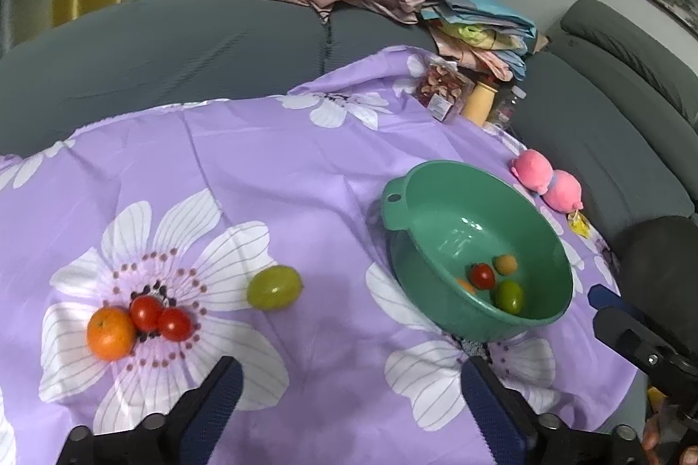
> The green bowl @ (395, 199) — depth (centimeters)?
about 26 centimeters
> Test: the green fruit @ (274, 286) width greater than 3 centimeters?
yes
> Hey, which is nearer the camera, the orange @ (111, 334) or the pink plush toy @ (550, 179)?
the orange
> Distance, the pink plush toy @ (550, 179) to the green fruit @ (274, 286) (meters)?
about 0.59 meters
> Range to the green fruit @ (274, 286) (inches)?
about 9 inches
